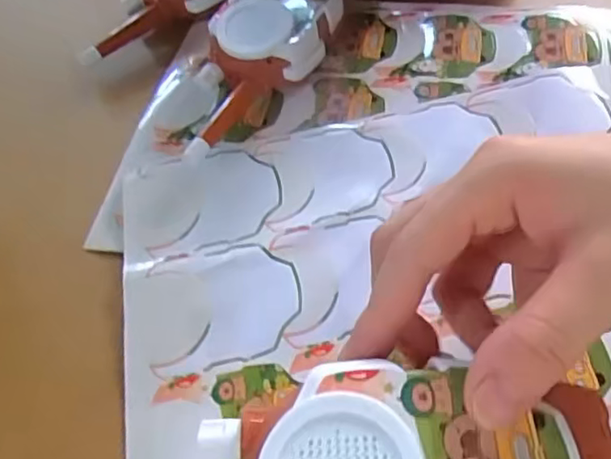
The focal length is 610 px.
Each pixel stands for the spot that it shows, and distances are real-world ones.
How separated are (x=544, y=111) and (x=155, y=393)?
0.792 ft

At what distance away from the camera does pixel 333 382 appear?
0.18 m

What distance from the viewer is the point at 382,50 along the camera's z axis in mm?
365

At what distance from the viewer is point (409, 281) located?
189mm

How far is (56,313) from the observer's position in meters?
0.30

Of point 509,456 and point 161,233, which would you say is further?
point 161,233

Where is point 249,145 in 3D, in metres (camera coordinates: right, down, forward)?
(-0.031, -0.047, 0.337)

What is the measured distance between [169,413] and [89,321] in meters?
0.07

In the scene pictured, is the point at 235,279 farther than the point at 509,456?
Yes

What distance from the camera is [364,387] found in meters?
0.18

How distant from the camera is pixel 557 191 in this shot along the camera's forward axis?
0.18 meters

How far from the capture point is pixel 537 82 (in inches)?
12.86

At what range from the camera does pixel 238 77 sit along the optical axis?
0.34m

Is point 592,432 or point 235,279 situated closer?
point 592,432

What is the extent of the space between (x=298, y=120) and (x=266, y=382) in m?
0.15

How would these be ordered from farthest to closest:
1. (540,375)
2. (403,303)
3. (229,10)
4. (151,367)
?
1. (229,10)
2. (151,367)
3. (403,303)
4. (540,375)

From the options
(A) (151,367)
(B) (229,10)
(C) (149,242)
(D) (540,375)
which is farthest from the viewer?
(B) (229,10)

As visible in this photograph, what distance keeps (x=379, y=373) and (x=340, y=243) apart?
0.12m

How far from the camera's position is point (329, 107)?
0.35 metres

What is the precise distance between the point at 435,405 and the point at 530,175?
73 mm

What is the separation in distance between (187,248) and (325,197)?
2.90 inches

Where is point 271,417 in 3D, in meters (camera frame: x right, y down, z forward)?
(-0.010, 0.056, 0.185)

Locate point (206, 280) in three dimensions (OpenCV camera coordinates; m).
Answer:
(-0.047, 0.024, 0.297)
